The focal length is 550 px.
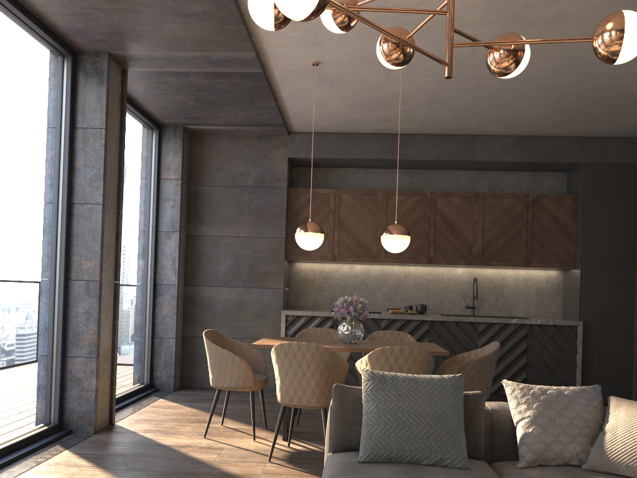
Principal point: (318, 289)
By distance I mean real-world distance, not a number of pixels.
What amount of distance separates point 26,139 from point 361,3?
2.57 m

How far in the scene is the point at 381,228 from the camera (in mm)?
6535

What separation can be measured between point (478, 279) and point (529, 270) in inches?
24.4

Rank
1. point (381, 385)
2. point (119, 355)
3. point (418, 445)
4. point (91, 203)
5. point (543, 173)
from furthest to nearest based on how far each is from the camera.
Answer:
point (543, 173) > point (119, 355) > point (91, 203) > point (381, 385) > point (418, 445)

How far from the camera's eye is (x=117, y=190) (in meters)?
4.64

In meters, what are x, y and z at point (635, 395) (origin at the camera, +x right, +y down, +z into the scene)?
(3.57, 1.19, 6.18)

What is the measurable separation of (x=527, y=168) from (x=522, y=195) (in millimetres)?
442

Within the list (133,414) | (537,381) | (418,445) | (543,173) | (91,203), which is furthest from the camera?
(543,173)

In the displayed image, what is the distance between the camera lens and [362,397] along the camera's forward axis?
2.77 metres

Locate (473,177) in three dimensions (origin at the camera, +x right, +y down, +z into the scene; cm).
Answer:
(193, -139, 682)

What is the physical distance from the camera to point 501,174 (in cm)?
680

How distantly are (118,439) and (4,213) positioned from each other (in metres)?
1.82

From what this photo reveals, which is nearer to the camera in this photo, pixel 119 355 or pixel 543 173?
pixel 119 355

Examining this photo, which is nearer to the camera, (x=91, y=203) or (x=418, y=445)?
(x=418, y=445)

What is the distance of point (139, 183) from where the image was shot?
5.79m

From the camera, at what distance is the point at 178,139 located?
20.4 feet

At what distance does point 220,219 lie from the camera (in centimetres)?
652

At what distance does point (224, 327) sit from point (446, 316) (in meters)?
2.59

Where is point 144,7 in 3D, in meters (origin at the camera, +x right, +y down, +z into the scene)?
(-1.15, -1.86, 3.62)

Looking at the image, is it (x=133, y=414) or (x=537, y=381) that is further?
(x=537, y=381)

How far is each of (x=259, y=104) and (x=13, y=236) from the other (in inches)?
107

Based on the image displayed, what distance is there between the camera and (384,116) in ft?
19.0

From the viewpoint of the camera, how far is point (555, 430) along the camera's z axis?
2.66 meters
